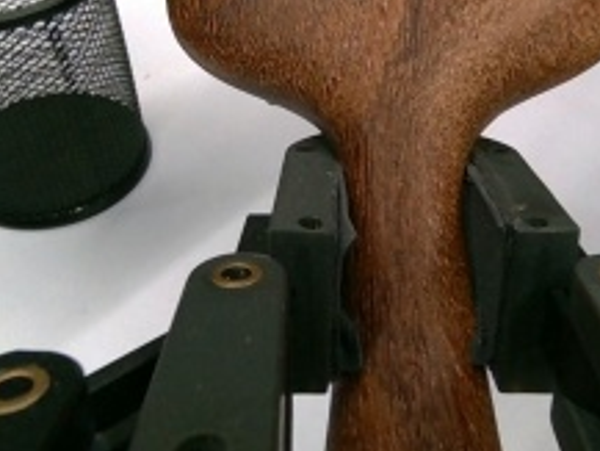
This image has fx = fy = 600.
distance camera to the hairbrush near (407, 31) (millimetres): 85
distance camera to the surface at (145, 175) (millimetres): 279
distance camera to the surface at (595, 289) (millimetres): 67
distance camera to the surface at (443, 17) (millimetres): 84
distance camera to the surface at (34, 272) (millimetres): 245
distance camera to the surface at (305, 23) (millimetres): 87
